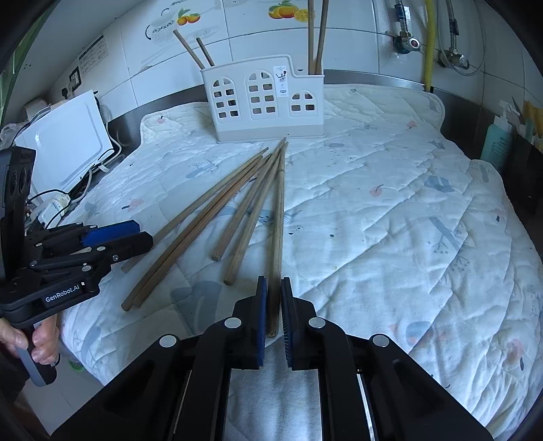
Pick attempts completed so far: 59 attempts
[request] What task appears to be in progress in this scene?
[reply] Chopsticks appear to be being picked up from the quilted surface and placed in the white basket.
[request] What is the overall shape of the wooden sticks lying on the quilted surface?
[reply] Long, thin and straight
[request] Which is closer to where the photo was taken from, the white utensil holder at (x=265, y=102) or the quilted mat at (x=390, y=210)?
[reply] quilted mat
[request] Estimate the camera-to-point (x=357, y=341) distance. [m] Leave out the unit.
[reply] 0.066
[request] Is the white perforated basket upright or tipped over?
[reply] The white perforated basket is upright.
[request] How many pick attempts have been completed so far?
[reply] A total of 59 attempts have been completed so far.
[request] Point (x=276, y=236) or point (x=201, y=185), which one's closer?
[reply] point (x=276, y=236)
